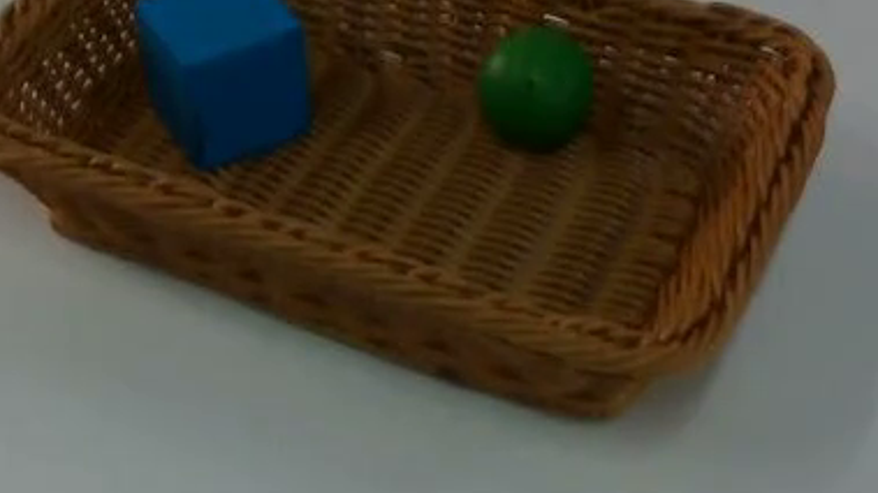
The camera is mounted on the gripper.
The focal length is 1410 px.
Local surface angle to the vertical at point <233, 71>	2 degrees
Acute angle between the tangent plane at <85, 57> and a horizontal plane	72 degrees
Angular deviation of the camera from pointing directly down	45 degrees
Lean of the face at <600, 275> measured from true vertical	87 degrees
